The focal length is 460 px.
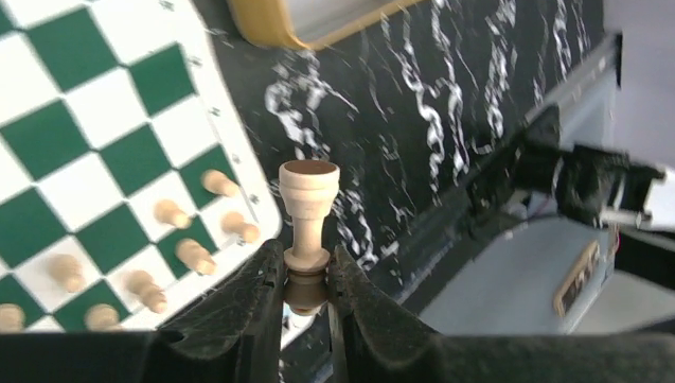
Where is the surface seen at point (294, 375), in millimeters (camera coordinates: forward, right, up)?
(438, -42, -177)

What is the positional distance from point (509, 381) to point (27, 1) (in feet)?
0.91

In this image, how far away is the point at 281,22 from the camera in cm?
26.7

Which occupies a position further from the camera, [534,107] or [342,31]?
[534,107]

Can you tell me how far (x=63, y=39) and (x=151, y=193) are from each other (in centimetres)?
10.3

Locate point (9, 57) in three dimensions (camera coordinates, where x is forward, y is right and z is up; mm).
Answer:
(222, -167, 68)

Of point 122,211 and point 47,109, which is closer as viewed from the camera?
point 47,109

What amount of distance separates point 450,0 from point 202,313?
429mm

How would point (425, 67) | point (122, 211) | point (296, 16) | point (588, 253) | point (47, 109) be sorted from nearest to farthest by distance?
point (47, 109) → point (122, 211) → point (296, 16) → point (425, 67) → point (588, 253)

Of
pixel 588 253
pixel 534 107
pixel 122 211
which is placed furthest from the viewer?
pixel 588 253

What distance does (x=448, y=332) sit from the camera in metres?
0.61

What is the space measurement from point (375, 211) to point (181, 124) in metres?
0.22

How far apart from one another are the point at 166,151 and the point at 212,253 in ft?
0.28

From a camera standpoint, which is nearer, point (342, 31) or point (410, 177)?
point (342, 31)

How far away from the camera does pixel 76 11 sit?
0.776 feet

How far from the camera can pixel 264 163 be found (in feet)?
1.14

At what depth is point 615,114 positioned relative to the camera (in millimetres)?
789

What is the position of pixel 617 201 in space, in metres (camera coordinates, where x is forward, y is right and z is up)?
(0.492, 0.292, -0.010)

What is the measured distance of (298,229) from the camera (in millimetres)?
136

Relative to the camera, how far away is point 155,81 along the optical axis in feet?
0.90

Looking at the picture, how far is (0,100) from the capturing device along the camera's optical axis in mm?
224

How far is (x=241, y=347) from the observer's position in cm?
6.0

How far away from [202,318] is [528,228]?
0.68 meters
